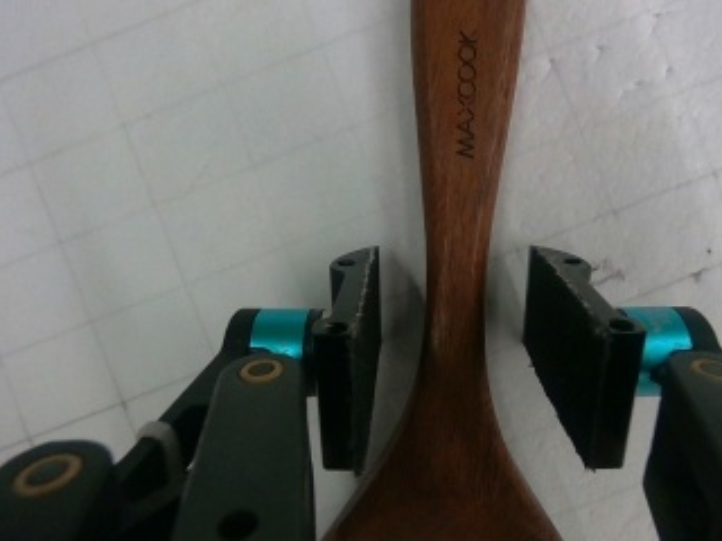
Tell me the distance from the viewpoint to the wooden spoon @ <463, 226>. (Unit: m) 0.089
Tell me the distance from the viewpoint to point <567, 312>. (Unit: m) 0.074
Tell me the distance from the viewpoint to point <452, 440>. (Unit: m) 0.090
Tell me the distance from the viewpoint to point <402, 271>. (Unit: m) 0.110
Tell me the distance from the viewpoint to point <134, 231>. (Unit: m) 0.117
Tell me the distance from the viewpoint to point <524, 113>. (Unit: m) 0.106
